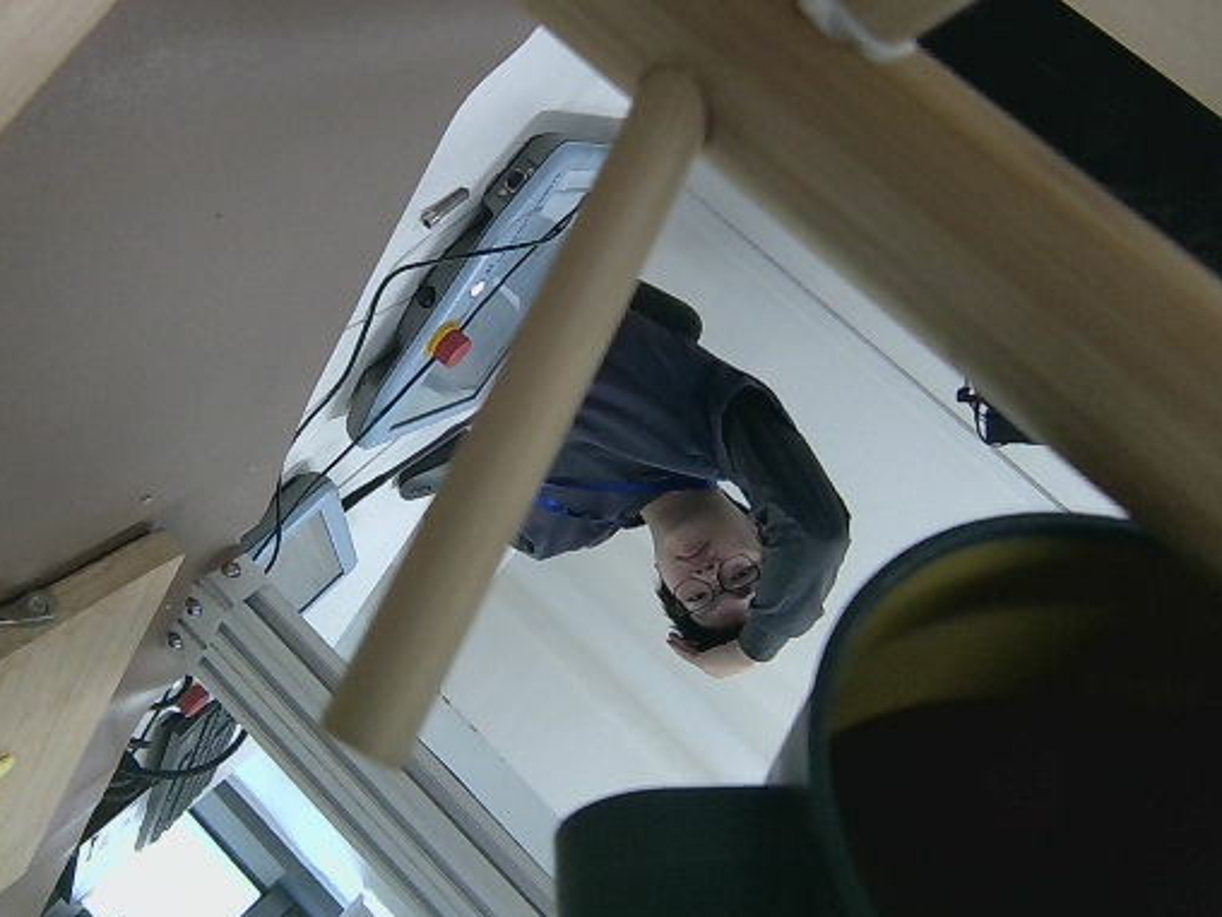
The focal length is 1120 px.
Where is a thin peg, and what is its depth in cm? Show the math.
Position in the image: (518, 412)
Edges: (359, 749), (688, 80)
Apparent size = √((688 - 359)² + (749 - 80)²) = 746 px
Physical size ≈ 7.9 cm
Distance from the camera = focal length × physical size / apparent size = 1120 × 7.9 / 746 = 11.9 cm
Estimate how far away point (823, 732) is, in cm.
12.2
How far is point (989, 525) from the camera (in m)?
0.133
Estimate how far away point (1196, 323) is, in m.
0.109
